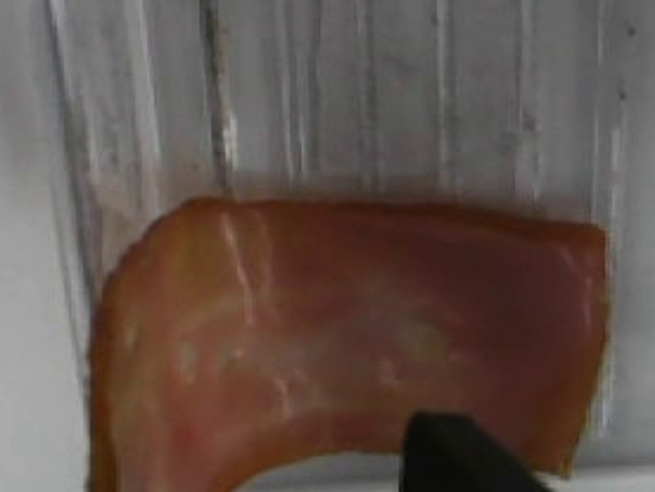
The additional distance from the camera to point (395,120), beyond point (487,478), is 6.5cm.
The camera is separated from point (409,276) by 17.6cm.
Point (43,303) is at a depth of 17.9cm.
The actual distance between point (409,276) and point (395,120) is close to 2.3cm.
The camera sees point (485,236) at a depth of 17.5cm.
